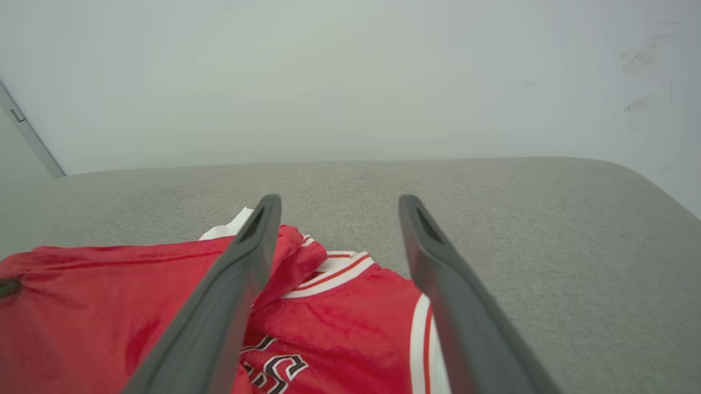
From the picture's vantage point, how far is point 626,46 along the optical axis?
50.3 cm

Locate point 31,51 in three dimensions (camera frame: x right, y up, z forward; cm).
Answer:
(-72.4, 32.9, 58.2)

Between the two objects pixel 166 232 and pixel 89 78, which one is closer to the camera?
pixel 166 232

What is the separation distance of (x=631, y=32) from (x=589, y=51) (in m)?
0.069

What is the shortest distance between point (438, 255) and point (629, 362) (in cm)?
24.5

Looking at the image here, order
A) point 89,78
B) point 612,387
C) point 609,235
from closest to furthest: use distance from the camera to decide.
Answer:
point 612,387 → point 609,235 → point 89,78

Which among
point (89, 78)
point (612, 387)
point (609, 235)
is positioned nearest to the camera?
point (612, 387)

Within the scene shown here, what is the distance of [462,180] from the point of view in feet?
1.364

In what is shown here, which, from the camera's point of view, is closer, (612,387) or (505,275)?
(612,387)

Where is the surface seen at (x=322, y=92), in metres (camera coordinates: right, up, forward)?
(-0.056, 0.211, 0.586)

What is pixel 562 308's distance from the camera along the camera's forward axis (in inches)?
9.86

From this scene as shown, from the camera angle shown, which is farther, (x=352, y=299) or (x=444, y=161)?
(x=444, y=161)

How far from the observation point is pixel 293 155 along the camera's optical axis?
2.213 feet

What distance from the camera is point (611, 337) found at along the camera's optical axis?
229 millimetres

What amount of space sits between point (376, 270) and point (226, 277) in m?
0.213

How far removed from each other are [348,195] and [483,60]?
1.215 ft

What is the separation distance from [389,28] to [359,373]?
52.6 centimetres

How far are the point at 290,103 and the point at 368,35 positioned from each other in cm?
20.3

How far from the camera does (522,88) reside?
1.815ft

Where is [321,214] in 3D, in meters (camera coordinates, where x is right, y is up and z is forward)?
(-0.037, -0.021, 0.368)

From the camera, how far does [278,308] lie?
0.245 metres

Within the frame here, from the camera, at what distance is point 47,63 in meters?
0.596

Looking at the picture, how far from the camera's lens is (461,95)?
1.869 ft
